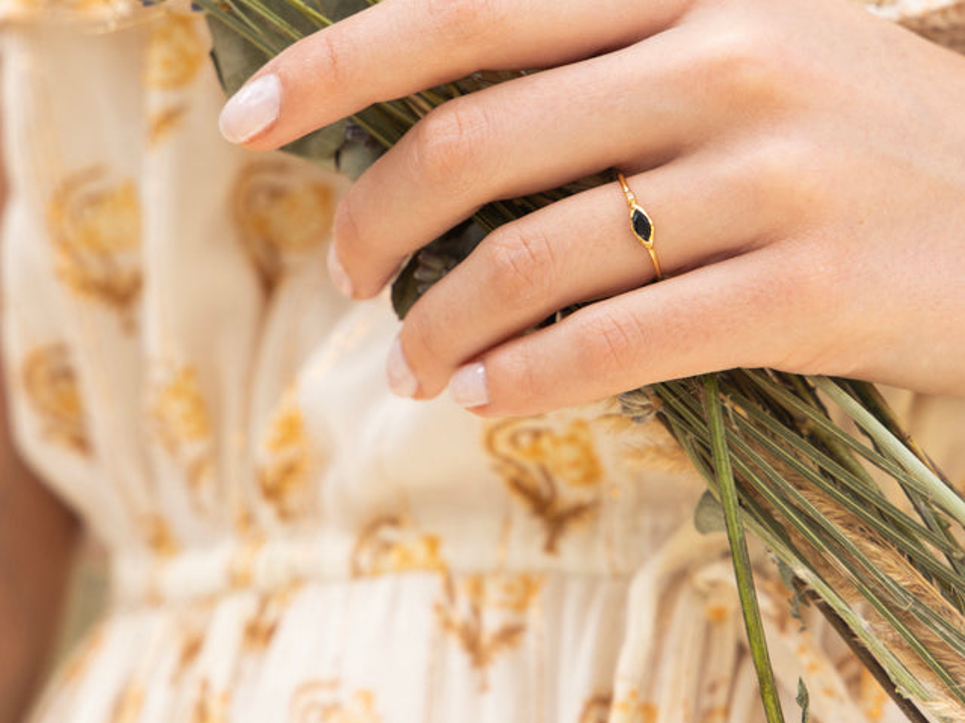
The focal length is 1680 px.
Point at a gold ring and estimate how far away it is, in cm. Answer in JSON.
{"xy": [641, 225], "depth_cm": 27.1}
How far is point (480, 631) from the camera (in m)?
0.354
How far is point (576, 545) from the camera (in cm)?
35.5
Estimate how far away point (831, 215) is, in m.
0.276
